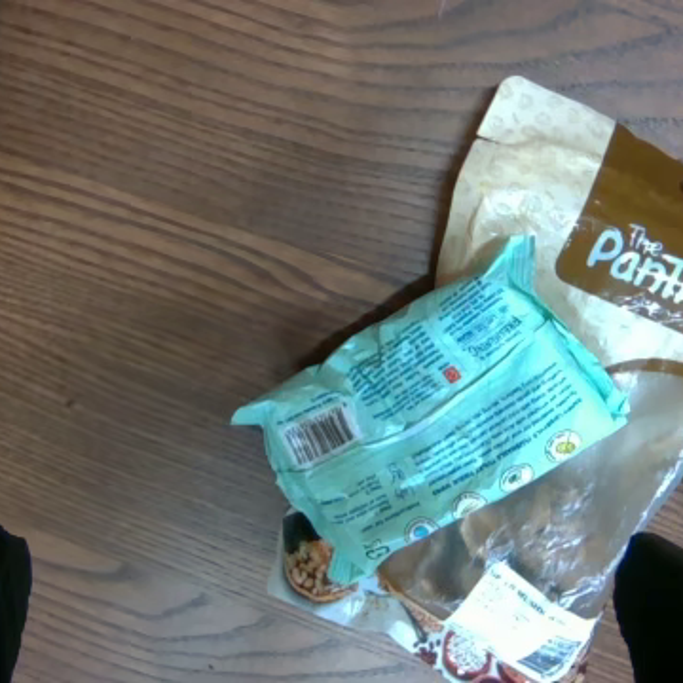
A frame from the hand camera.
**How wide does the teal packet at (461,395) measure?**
7.3 centimetres

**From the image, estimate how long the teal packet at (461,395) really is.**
11.4 centimetres

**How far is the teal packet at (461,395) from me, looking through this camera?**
21.4 centimetres

